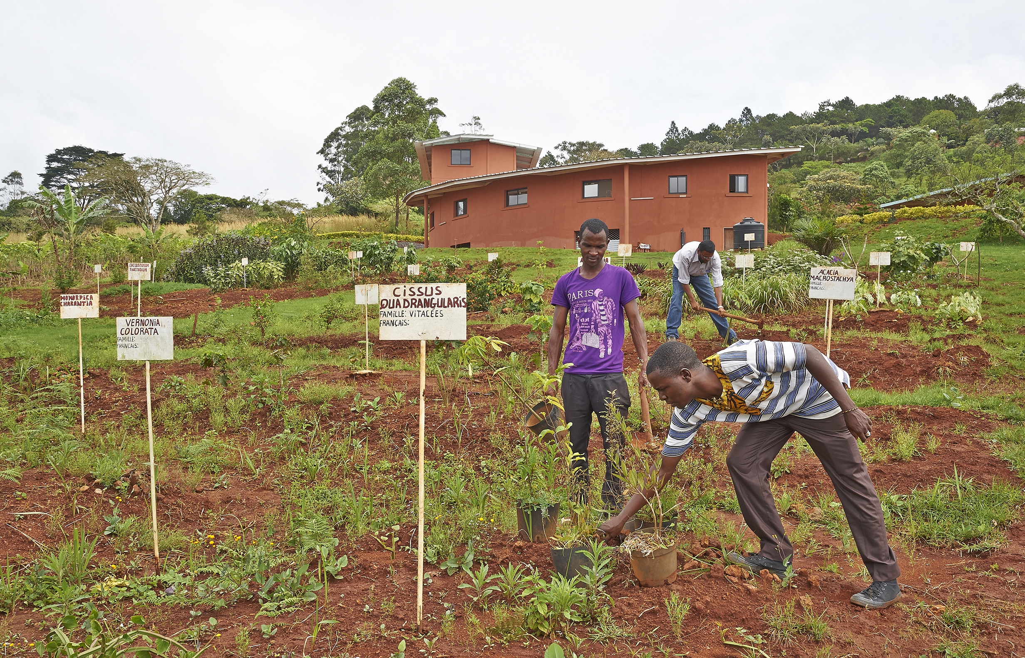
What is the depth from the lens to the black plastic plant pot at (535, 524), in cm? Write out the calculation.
Edge pixels: (517, 522), (557, 522)
Real span parallel to the image plane ≈ 22.9 cm
Apparent span = 557 - 517 = 40 px
Focal length ≈ 670 px
Depth = focal length * real span / apparent span = 670 * 22.9 / 40 = 383.6 cm
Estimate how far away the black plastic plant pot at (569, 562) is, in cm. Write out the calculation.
Edge pixels: (552, 562), (592, 562)
Real span parallel to the image plane ≈ 19.4 cm
Apparent span = 592 - 552 = 40 px
Depth = focal length * real span / apparent span = 670 * 19.4 / 40 = 324.9 cm
